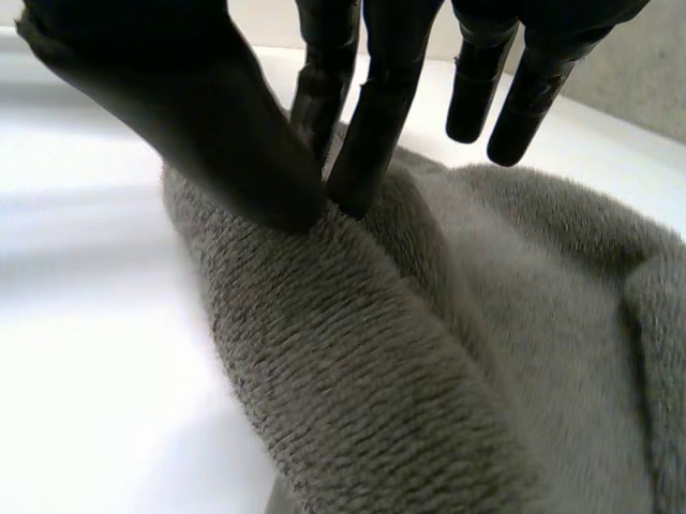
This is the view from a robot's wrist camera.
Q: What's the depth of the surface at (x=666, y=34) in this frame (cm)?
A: 61.6
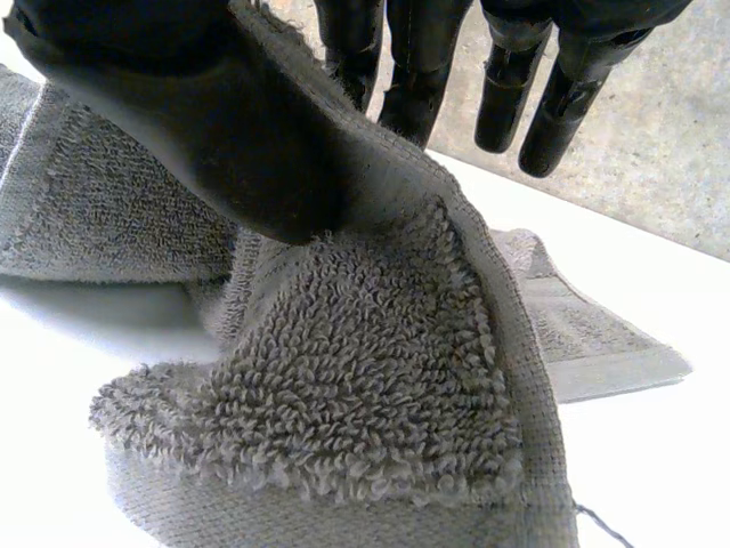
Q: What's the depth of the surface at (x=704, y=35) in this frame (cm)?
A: 50.0
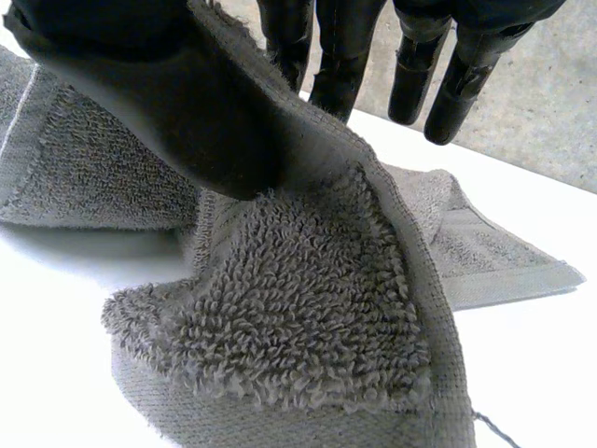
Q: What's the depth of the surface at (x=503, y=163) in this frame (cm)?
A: 58.7
